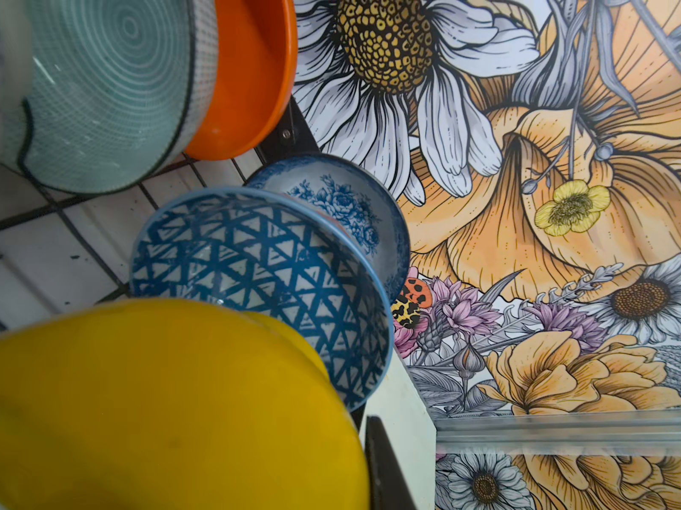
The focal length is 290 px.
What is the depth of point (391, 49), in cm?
27.3
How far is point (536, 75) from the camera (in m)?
0.256
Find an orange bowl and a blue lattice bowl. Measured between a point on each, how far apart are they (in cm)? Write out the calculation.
Orange bowl: pixel (258, 24), depth ≈ 13.8 cm
Blue lattice bowl: pixel (241, 248), depth ≈ 15.3 cm
Offset across the image ≈ 10.2 cm
Depth offset = 15.3 − 13.8 = 1.5 cm
Total distance = √(offset across the image² + depth offset²) = √(10.2² + 1.5²) = 10.3 cm
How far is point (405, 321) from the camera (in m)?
0.446
